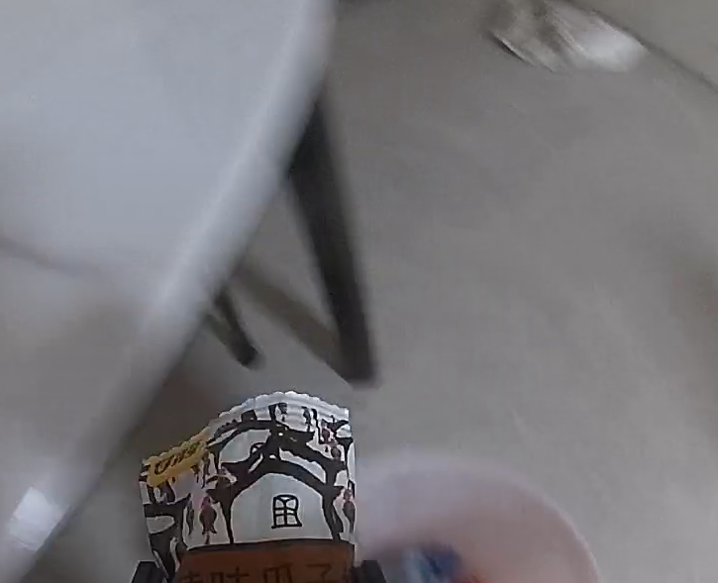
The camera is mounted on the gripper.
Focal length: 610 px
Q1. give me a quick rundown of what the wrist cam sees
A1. The gripper has a packet with black line drawings and a brown band with Chinese text. A white tabletop with dark legs is on the left, and a pale pinkish container with blue and red items in it is at the bottom right. Most of the background is motion-blurred.

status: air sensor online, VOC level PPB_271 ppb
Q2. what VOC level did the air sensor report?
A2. The air sensor reported a VOC level of PPB_271 ppb.

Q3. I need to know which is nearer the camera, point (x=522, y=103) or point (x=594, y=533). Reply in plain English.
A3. It's point (x=594, y=533).

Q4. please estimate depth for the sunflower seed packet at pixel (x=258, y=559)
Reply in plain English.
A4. The camera is 9.9 centimeters from the sunflower seed packet at pixel (x=258, y=559).

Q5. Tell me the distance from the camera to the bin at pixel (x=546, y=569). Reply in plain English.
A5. About 41.5 centimeters.

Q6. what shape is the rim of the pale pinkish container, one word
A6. Round

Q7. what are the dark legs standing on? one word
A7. Floor

